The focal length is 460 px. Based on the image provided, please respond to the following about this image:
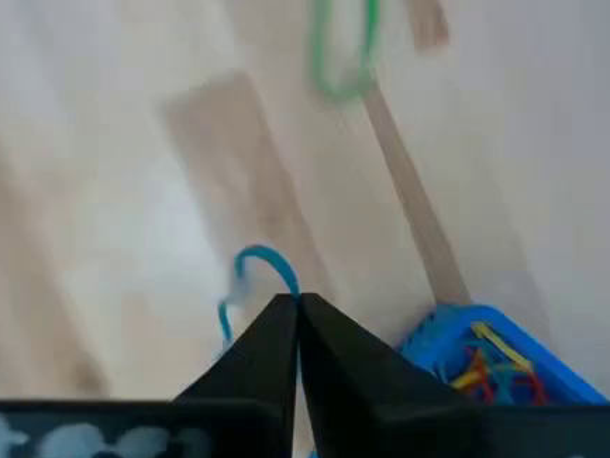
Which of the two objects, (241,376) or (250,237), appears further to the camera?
(250,237)

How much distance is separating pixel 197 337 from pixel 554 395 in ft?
0.540

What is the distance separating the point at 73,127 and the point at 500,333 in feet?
0.709

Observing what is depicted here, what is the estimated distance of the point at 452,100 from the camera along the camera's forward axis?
0.664ft

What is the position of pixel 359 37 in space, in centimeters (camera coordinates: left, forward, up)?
(-2.3, 20.0, 8.2)

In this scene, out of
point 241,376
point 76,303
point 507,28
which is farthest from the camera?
point 76,303

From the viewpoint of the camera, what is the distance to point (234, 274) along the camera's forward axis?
8.63 inches

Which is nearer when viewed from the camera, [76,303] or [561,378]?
[561,378]

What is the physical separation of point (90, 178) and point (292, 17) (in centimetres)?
12.1

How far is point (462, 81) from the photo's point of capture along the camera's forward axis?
0.201 meters

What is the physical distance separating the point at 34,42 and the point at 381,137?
169 mm

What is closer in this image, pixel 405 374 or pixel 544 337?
pixel 405 374

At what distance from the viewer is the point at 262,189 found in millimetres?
212

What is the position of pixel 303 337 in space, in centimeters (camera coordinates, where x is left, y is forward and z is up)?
(0.0, 9.1, -2.2)

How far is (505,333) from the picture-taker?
0.661 ft

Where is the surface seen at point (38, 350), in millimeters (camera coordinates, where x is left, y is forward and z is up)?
(143, 231, -65)

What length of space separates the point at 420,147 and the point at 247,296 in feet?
0.345

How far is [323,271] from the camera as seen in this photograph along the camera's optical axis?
0.217 m

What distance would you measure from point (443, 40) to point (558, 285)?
0.389 feet

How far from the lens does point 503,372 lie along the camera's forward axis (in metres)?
0.213

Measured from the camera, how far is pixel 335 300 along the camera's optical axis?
0.718ft

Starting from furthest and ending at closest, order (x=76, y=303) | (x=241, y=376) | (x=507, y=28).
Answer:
(x=76, y=303) → (x=507, y=28) → (x=241, y=376)

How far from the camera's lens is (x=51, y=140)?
0.697 ft
